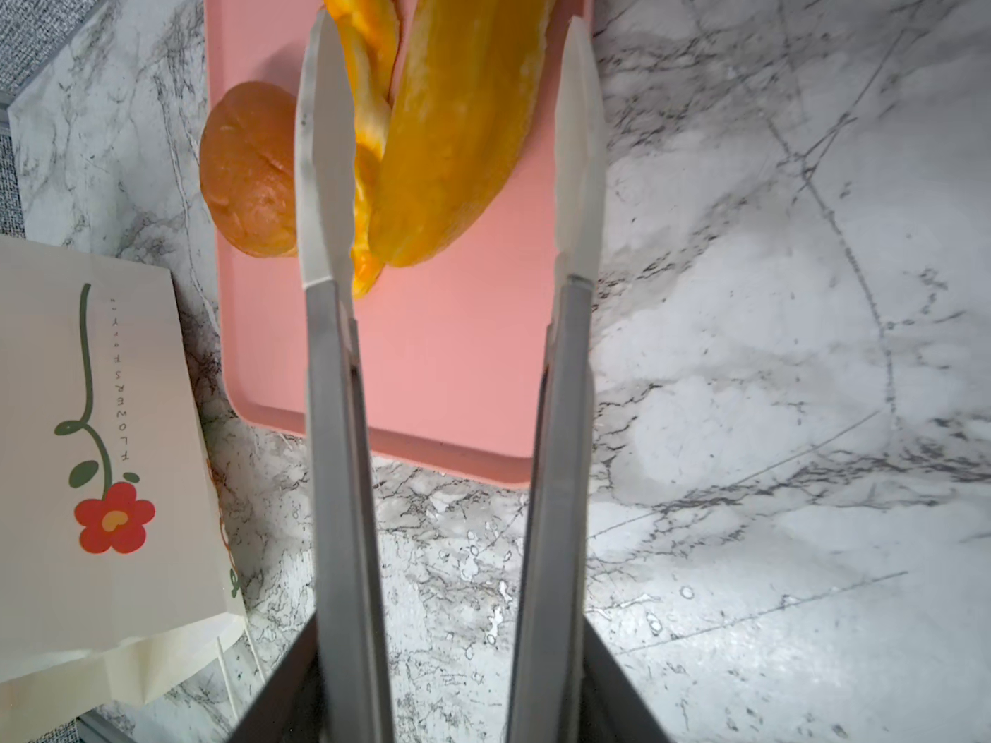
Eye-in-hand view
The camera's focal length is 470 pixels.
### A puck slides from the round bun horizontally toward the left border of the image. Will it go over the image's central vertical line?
No.

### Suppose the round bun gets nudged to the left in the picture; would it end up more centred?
No.

